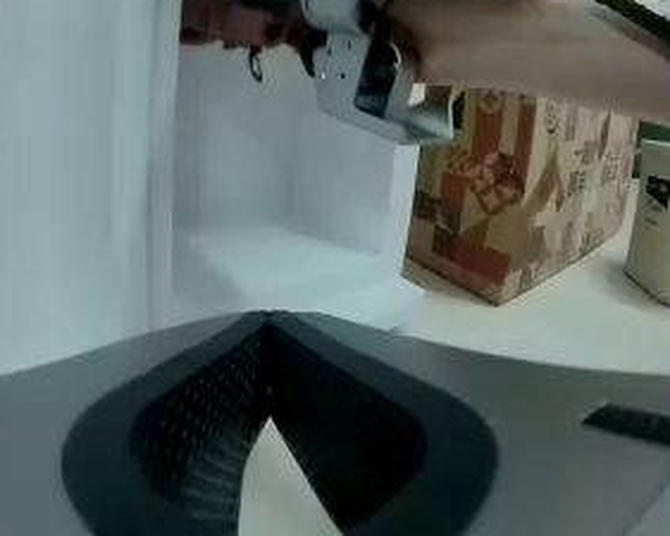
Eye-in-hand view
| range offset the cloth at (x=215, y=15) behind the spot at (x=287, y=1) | 3.7 centimetres |
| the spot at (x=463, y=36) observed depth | 14.2 centimetres |
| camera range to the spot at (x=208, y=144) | 38.9 centimetres |
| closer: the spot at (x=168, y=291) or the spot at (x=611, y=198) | The spot at (x=168, y=291) |
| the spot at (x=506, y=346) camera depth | 43.7 centimetres |
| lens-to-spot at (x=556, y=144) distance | 44.4 centimetres |
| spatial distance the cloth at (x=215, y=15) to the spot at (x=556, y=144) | 46.3 centimetres |
